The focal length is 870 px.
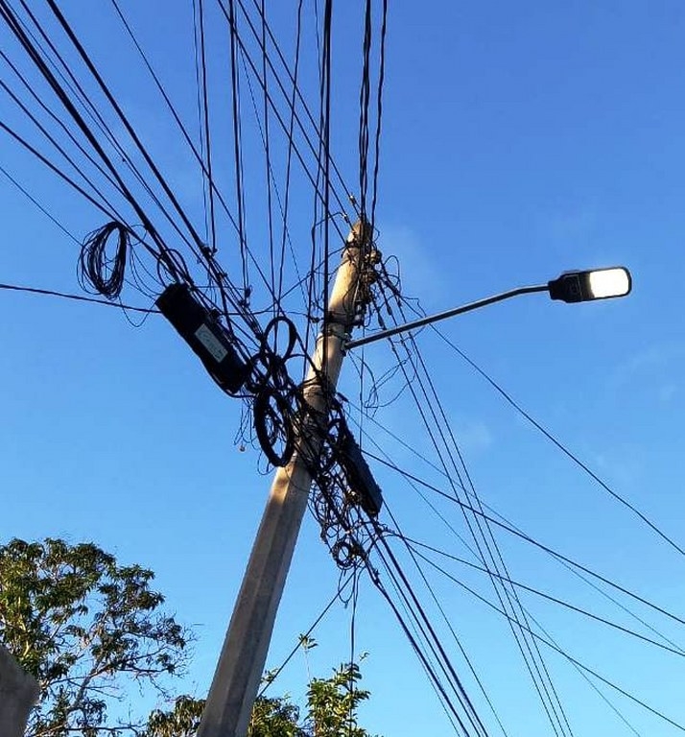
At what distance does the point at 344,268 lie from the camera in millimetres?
6250

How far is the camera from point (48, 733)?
13430 millimetres

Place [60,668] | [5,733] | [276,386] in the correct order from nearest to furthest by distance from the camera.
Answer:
[5,733], [276,386], [60,668]

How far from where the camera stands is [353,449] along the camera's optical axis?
517 centimetres

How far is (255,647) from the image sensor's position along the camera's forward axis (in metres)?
4.02

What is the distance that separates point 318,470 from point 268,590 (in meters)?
0.91

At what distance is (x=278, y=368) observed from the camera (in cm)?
467

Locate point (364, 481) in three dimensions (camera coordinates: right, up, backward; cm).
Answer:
(13, -69, -528)

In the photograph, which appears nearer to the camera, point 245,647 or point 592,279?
point 245,647

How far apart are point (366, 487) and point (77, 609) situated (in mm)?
10979

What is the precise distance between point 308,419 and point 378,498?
31.7 inches

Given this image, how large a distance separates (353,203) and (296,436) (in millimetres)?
2491

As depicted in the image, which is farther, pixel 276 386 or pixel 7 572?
pixel 7 572

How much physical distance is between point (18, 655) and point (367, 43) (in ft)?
39.8

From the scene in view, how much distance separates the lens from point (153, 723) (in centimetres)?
1402

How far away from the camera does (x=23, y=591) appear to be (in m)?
14.0

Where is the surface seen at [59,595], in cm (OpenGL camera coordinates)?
(-465, -373, -1425)

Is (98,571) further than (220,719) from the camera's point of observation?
Yes

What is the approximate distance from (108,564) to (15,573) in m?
1.65

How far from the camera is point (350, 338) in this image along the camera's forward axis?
576cm

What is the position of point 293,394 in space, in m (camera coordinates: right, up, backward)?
(-0.28, -0.15, -4.84)

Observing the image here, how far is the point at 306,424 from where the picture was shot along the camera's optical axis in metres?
4.95

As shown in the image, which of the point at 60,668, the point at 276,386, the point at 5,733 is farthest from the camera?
the point at 60,668
